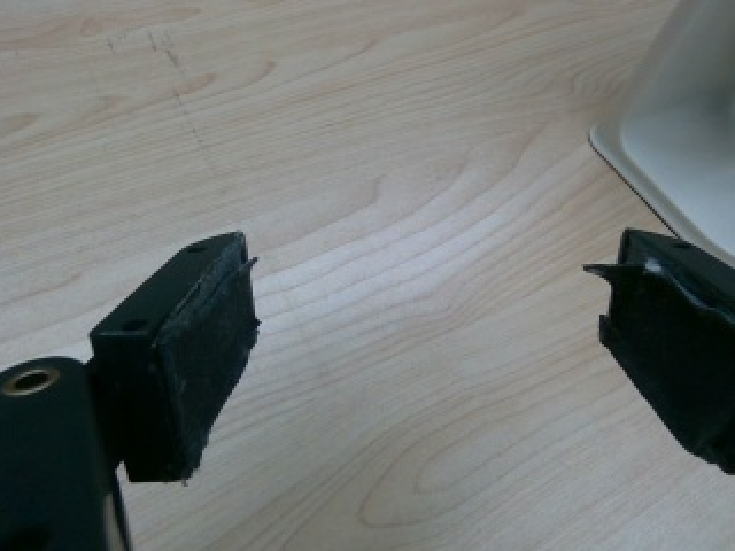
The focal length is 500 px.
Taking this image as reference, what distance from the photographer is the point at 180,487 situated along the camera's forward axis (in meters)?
0.166

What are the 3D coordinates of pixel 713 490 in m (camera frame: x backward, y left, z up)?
(-0.179, -0.131, -0.082)

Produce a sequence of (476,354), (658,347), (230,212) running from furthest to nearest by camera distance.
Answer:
(230,212), (476,354), (658,347)

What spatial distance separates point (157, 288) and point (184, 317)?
1.0 cm

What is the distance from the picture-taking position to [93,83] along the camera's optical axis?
0.254m

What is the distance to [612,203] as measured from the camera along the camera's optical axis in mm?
250

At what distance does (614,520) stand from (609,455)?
22 mm

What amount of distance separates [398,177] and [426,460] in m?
0.133

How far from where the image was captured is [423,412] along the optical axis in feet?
0.610

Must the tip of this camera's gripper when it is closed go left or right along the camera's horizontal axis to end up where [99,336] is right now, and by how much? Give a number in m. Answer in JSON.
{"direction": "left", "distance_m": 0.048}

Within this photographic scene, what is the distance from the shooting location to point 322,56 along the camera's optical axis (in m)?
0.286

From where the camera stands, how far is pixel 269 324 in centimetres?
19.8

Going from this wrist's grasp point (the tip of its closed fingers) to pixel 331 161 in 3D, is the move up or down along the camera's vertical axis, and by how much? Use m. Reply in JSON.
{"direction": "up", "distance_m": 0.051}

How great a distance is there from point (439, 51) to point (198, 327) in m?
0.271

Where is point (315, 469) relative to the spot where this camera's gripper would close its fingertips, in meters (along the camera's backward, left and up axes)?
(-0.065, 0.029, -0.071)

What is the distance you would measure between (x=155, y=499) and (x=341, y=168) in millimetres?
157

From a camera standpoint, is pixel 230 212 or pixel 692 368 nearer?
pixel 692 368

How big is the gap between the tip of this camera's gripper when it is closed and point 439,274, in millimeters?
112

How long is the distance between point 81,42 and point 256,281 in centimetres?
17.3

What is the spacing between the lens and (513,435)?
184 millimetres

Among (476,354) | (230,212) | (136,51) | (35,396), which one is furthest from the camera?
(136,51)

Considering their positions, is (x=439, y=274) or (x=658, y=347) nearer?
(x=658, y=347)

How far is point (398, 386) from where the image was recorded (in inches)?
7.48

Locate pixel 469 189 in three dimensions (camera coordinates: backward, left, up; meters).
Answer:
(-0.245, -0.051, 0.043)

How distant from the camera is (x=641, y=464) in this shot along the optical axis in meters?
0.182

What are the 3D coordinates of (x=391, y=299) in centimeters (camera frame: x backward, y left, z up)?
(-20.9, -1.0, -1.0)
